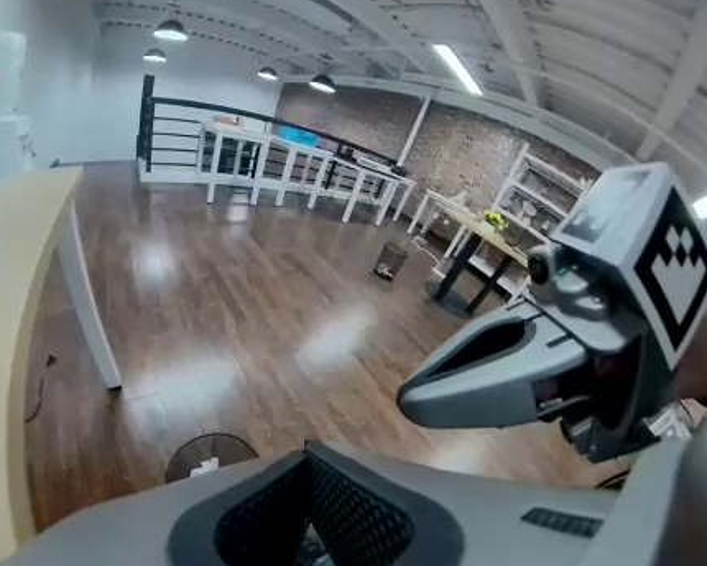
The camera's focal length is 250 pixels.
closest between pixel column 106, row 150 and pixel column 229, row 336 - Pixel column 229, row 336
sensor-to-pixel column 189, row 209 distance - 2.0m
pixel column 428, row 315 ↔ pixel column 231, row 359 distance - 1.6m
